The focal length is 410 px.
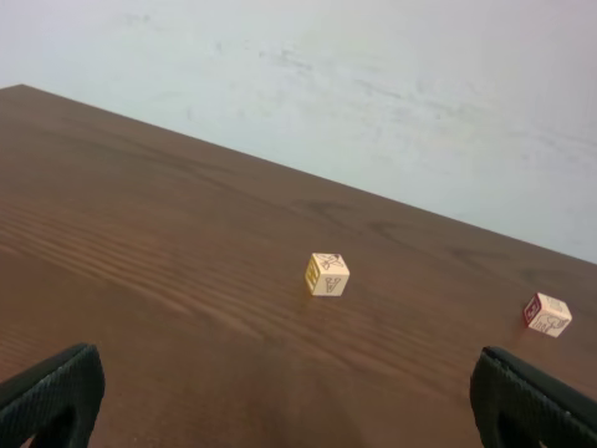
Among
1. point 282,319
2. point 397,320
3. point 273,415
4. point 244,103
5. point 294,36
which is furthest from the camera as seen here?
point 244,103

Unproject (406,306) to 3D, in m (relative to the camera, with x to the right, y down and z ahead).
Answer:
(0.108, 0.083, 0.411)

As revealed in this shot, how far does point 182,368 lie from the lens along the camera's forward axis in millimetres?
284

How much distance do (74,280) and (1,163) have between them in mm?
218

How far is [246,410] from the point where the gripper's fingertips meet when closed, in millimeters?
200

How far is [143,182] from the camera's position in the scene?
1.585ft

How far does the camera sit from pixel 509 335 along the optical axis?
41.6 cm

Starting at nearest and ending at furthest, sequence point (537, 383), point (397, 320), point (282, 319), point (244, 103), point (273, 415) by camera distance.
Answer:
point (537, 383) < point (273, 415) < point (282, 319) < point (397, 320) < point (244, 103)

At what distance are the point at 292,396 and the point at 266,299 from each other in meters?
0.099

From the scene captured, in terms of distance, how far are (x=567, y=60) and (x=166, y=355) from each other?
0.601 meters

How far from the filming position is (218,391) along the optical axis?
0.276 m

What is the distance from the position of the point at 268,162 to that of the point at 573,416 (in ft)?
1.906

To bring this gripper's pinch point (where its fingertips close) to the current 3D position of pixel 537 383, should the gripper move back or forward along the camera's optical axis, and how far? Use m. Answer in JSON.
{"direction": "back", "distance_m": 0.020}

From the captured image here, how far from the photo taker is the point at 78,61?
25.72 inches

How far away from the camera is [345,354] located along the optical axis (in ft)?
1.101

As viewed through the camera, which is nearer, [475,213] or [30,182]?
[30,182]

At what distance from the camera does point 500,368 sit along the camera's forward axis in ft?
0.281

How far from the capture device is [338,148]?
25.28 inches

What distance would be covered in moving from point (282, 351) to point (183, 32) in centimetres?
51.0

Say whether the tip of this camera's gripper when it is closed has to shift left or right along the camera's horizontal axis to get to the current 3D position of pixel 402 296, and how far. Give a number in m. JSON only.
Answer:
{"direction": "right", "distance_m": 0.112}

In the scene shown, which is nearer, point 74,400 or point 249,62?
point 74,400

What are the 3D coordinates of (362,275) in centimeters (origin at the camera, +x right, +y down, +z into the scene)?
(6.8, 5.5, 43.7)

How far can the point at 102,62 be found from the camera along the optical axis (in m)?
0.647

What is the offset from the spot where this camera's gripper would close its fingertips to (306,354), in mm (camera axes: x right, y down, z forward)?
(11, 71, 231)

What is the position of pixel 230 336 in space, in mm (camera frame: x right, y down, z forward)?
(-54, 90, 320)

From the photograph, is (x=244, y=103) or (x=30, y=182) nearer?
(x=30, y=182)

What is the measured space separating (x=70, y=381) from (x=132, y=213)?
36.8 centimetres
